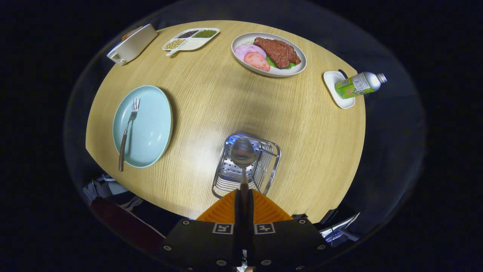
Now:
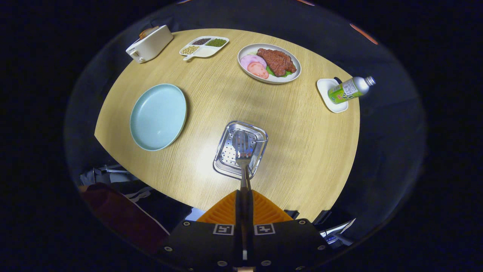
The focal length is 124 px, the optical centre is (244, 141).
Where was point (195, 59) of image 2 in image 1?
[180, 53]
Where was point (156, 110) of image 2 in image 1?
[139, 118]
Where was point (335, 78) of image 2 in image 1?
[339, 70]
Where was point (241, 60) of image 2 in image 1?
[236, 50]
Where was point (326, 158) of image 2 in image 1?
[335, 159]
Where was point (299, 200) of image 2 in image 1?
[307, 203]
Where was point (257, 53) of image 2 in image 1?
[254, 43]
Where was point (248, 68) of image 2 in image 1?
[245, 59]
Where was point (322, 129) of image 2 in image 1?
[330, 128]
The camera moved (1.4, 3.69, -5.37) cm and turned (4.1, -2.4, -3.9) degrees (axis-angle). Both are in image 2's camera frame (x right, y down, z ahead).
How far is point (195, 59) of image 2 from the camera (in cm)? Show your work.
Same point in image 1: (180, 53)
Lens distortion: too large to triangulate
Depth ≈ 30.7 cm
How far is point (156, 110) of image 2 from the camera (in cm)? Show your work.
Same point in image 1: (139, 118)
Lens distortion: too large to triangulate
Depth ≈ 28.4 cm
